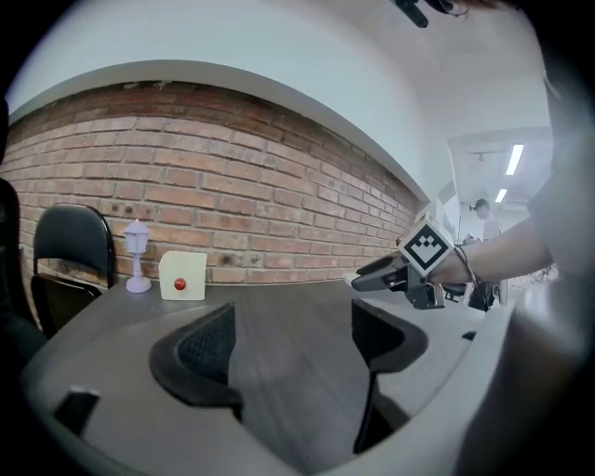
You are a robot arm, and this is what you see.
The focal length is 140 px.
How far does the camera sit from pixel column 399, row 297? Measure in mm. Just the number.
496

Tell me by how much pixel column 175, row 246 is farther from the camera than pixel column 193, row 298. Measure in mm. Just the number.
52

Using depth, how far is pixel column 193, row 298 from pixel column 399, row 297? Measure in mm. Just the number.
747

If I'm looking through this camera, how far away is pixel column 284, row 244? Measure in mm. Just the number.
523

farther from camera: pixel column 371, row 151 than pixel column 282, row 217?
yes

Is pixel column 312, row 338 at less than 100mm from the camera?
no

